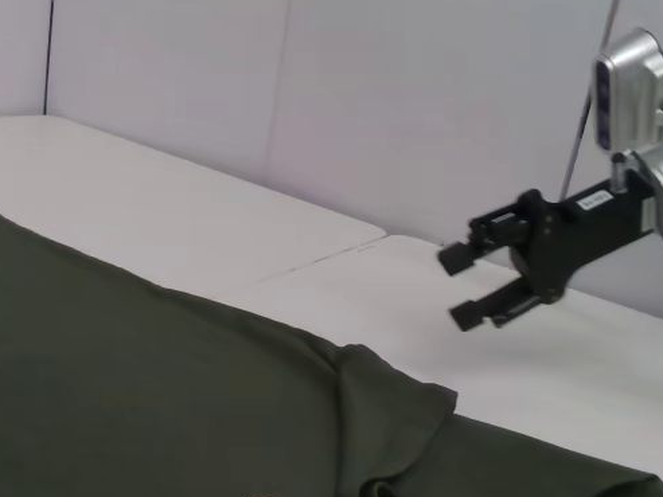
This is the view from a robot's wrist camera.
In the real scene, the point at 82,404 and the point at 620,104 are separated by 41.0 cm, point to point.
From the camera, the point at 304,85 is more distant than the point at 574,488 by 50.1 cm.
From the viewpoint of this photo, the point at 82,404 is 49.1 cm away.
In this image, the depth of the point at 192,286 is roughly 70.0 cm.
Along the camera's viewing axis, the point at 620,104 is 57.6 cm out.
